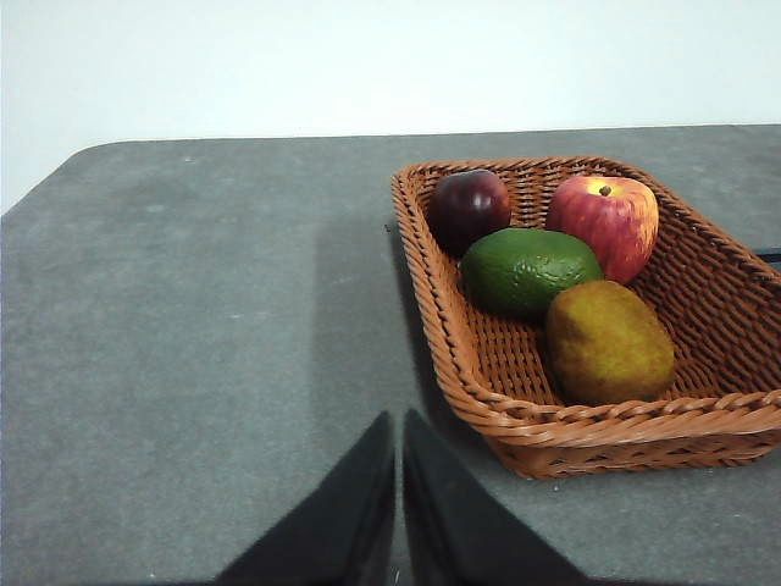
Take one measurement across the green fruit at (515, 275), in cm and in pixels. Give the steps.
Physical size ~ 7.0 cm
Endpoints: (475, 302), (573, 237)
Size in pixels = sqrt((573 - 475)**2 + (302 - 237)**2) = 118 px
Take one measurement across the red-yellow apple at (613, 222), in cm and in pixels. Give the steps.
Physical size ~ 7.1 cm
Endpoints: (565, 181), (651, 253)
Size in pixels = sqrt((651 - 565)**2 + (253 - 181)**2) = 112 px
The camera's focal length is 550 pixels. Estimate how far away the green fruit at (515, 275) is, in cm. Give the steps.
Depth = focal length * physical size / size in pixels = 550 * 7.0 / 118 = 32.6 cm
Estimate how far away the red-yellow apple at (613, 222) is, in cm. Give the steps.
Depth = focal length * physical size / size in pixels = 550 * 7.1 / 112 = 34.9 cm
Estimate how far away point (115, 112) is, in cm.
65.3
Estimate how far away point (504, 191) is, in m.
0.39
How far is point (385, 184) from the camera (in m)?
0.57
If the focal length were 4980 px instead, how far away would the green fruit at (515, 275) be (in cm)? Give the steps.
Depth = focal length * physical size / size in pixels = 4980 * 7.0 / 118 = 295.4 cm
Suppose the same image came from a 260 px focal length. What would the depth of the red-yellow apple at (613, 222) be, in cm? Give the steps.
Depth = focal length * physical size / size in pixels = 260 * 7.1 / 112 = 16.5 cm
